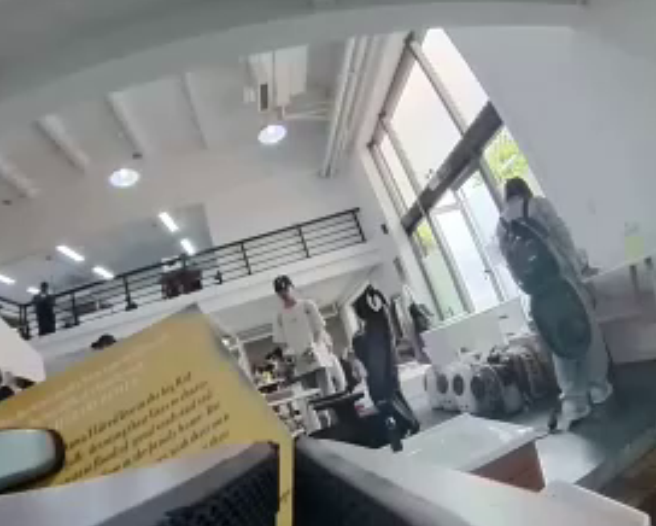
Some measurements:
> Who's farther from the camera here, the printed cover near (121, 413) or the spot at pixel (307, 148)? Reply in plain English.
In terms of distance to the camera, between the printed cover near (121, 413) and the spot at pixel (307, 148) the larger belongs to the spot at pixel (307, 148).
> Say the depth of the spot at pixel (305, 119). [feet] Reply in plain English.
The distance between the lens and the spot at pixel (305, 119) is 20.5 feet.
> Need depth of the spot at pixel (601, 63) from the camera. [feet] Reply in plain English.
Relative to the camera, the spot at pixel (601, 63) sits at a depth of 6.8 feet.
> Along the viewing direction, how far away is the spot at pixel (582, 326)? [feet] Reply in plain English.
The spot at pixel (582, 326) lies at roughly 6.2 feet from the camera.
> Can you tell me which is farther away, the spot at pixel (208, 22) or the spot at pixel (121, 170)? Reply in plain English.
Of the two, the spot at pixel (208, 22) and the spot at pixel (121, 170), the farther is the spot at pixel (121, 170).
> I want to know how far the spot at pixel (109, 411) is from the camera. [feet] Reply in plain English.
In camera coordinates, the spot at pixel (109, 411) has a depth of 0.6 feet.
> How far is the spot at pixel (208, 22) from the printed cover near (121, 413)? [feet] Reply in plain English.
Taking depth into account, the spot at pixel (208, 22) and the printed cover near (121, 413) are 6.1 feet apart.
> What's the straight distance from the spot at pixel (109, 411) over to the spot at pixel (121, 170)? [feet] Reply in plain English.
The spot at pixel (109, 411) and the spot at pixel (121, 170) sit about 22.6 feet from each other.
